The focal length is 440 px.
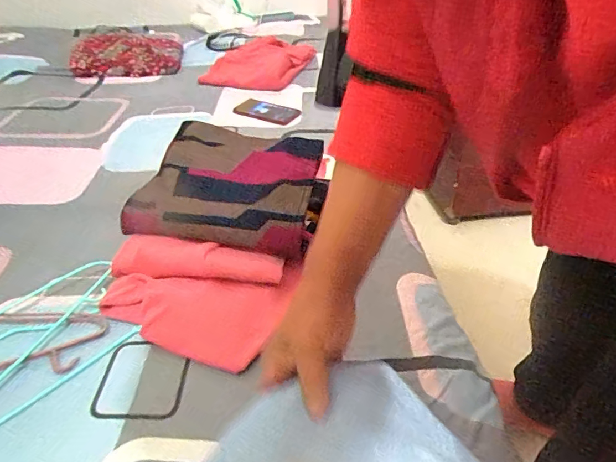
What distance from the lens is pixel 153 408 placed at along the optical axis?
483 millimetres

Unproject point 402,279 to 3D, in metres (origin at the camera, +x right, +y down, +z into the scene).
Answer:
(0.131, 0.067, 0.615)

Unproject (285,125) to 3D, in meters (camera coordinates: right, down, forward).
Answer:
(-0.053, -0.252, 1.057)

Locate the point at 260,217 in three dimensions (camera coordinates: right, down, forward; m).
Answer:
(-0.067, -0.019, 0.620)

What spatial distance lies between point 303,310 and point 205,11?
1.50m

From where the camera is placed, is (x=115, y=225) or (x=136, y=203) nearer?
(x=136, y=203)

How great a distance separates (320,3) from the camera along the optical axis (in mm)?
1647

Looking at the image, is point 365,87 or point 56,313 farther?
point 56,313

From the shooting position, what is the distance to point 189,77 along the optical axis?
4.847 feet

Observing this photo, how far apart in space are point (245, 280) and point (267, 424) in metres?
0.28

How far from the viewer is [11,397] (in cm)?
50.1

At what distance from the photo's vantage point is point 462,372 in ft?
1.68

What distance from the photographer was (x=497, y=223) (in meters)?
1.45

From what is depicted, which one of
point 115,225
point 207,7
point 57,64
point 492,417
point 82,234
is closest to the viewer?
point 492,417

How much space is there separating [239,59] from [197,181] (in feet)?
2.58

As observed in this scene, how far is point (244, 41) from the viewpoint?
143.8 centimetres

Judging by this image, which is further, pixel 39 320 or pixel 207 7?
pixel 207 7

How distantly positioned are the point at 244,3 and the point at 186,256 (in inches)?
51.48

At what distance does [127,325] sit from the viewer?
574 millimetres

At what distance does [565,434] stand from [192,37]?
157.9cm

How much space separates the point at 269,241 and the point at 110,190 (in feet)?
1.69

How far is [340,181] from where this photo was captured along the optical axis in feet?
1.26

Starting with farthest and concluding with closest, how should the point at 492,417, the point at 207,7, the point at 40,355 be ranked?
the point at 207,7 → the point at 40,355 → the point at 492,417
